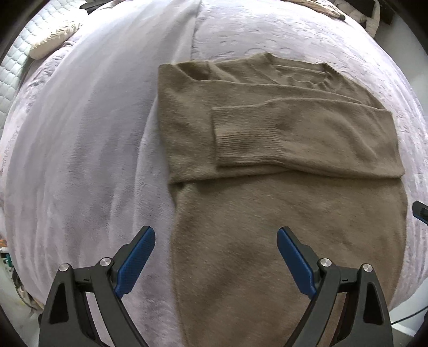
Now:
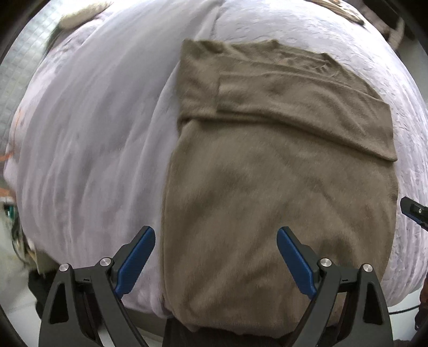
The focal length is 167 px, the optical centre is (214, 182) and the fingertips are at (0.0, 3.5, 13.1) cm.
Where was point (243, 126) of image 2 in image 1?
[250, 181]
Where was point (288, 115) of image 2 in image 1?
[302, 157]
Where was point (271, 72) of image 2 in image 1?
[274, 98]
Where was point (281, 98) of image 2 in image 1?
[292, 134]
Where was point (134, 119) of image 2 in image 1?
[115, 182]
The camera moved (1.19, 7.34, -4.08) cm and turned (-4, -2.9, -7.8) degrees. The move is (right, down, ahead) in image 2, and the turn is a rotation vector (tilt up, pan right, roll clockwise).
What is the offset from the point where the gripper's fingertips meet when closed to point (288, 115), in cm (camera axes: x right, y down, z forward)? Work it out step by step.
Same point in image 1: (302, 157)
Lens distortion: too large to triangulate
Depth ≈ 21.7 cm
Right of the camera ≈ 11.1 cm
Down from the camera ≈ -10.0 cm
From the fingertips = (right, down, depth) - fingertips = (11.1, -10.0, 21.7) - (0.0, 3.5, 13.1) = (11.1, -13.5, 8.6) cm
Between the fingers? no
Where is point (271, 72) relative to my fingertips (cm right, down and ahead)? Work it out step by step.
Same point in image 1: (274, 98)
Lens distortion: too large to triangulate
Depth ≈ 23.3 cm
Right of the camera ≈ 10.2 cm
Down from the camera ≈ -19.4 cm
From the fingertips = (right, down, depth) - fingertips = (10.2, -19.4, 23.3) - (0.0, 3.5, 13.1) = (10.2, -22.9, 10.2) cm
Between the fingers? no
